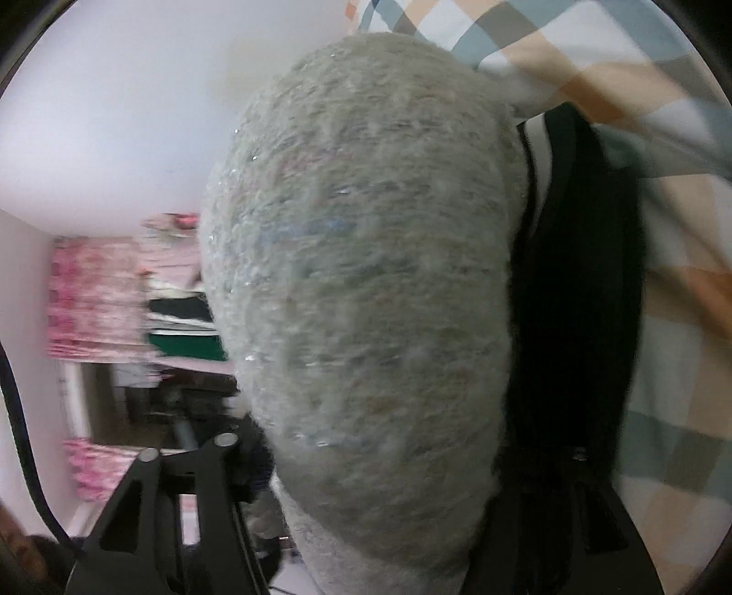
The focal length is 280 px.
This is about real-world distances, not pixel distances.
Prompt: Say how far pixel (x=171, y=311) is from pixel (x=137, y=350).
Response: about 104 cm

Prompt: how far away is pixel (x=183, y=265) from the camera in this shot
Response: about 142 cm

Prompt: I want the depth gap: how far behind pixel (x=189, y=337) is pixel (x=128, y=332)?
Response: about 31 cm

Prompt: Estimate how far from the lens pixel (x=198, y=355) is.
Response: about 159 cm

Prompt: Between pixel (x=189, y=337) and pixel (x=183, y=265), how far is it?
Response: about 50 cm

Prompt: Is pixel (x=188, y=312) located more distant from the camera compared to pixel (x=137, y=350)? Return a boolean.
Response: false

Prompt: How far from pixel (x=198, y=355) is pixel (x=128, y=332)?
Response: about 118 cm

